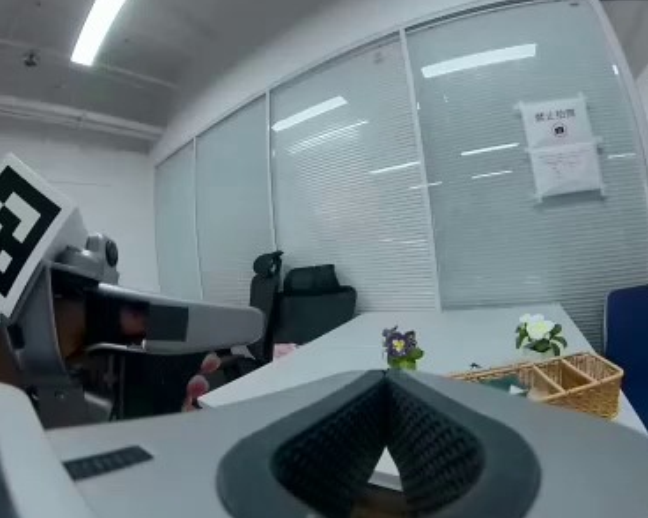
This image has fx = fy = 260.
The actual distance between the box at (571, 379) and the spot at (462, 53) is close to 154cm.
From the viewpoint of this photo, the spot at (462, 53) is 105cm away.
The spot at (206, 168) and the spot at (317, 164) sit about 136cm from each other.
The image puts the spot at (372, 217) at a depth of 143cm.
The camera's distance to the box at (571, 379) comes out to 35cm.
